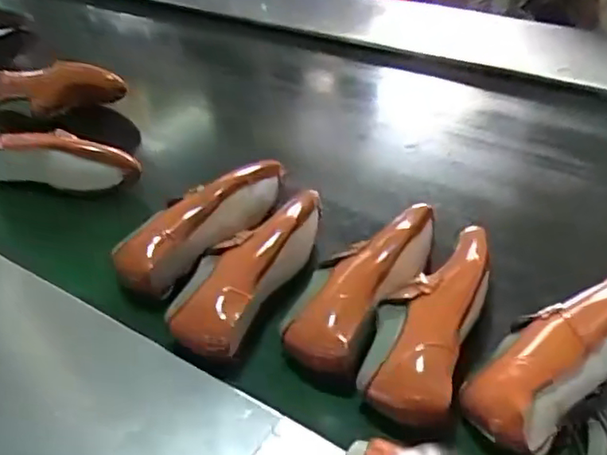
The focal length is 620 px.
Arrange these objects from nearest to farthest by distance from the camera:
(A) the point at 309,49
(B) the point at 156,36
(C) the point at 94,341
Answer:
(C) the point at 94,341 < (A) the point at 309,49 < (B) the point at 156,36

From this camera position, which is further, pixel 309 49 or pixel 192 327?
pixel 309 49

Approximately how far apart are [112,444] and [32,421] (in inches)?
3.72

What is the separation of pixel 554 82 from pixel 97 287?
2.773ft

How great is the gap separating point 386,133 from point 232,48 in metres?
0.437

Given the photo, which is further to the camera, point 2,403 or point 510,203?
point 510,203

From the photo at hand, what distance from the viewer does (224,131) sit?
109.2 cm

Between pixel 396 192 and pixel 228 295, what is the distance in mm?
345

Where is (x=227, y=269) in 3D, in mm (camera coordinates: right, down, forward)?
(-85, 46, 682)

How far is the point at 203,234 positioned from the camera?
0.756m

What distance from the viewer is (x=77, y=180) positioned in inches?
36.50

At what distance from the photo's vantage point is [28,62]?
160.0cm

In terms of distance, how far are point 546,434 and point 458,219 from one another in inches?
13.23

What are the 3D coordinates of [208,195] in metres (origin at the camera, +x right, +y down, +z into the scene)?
(-0.122, -0.042, 0.795)

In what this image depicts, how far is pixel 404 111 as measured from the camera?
1050mm

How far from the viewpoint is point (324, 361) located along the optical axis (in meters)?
0.624

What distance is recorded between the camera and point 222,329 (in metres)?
0.642

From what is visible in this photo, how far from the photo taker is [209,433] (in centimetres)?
57.7

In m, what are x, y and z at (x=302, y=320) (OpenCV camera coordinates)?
(-0.001, 0.098, 0.643)

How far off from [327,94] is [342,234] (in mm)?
399

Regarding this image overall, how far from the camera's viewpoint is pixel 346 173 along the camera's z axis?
935 mm

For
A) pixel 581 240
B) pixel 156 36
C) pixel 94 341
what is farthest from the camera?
pixel 156 36

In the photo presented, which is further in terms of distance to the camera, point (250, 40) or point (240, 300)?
point (250, 40)
